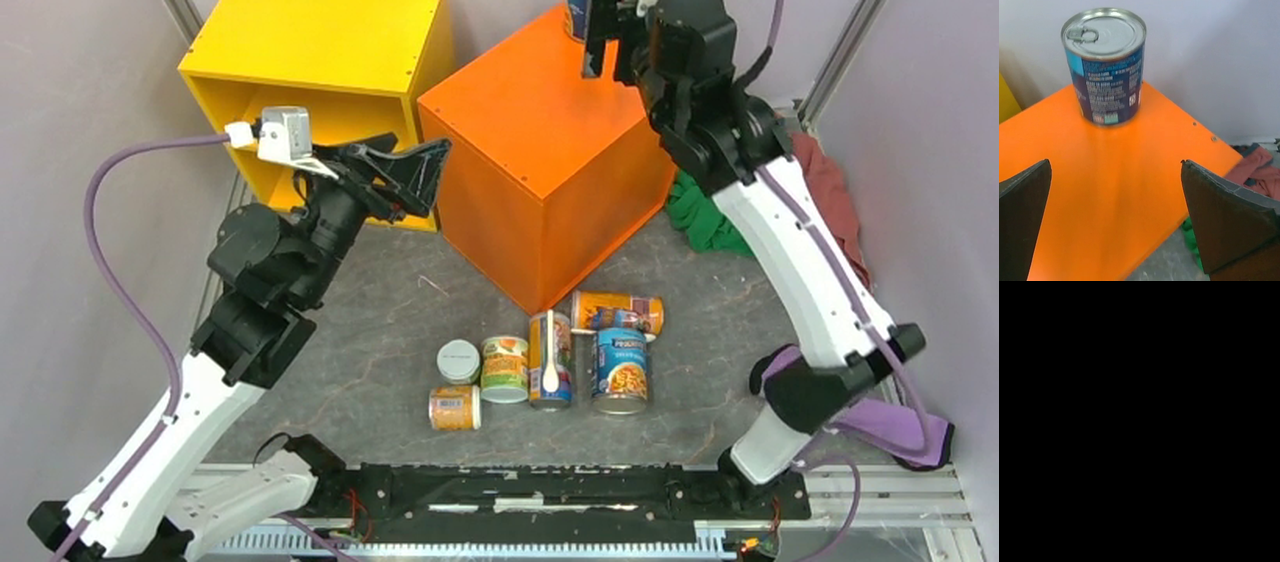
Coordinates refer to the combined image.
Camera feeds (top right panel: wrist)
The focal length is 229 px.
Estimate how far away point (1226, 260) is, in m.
0.09
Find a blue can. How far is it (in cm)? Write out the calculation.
Pixel: (1104, 70)
Endpoints: (1070, 75), (1143, 56)
Size in pixels = √((1143 − 1070)² + (75 − 56)²) = 75 px
True size ≈ 7.9 cm
Depth = focal length × true size ÷ size in pixels = 229 × 7.9 ÷ 75 = 24.1 cm
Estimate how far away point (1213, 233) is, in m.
0.10
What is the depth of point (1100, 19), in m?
0.24
